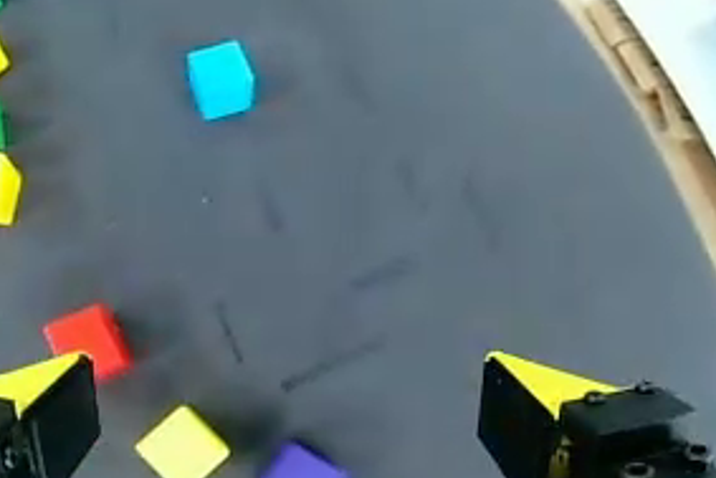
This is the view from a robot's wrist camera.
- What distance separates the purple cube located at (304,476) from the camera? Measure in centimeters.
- Looks like 20.9 centimeters.
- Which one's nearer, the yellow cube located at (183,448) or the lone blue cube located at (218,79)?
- That's the yellow cube.
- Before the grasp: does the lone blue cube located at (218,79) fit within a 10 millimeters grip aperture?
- no
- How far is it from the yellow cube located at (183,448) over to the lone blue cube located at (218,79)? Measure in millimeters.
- Around 190 millimeters.
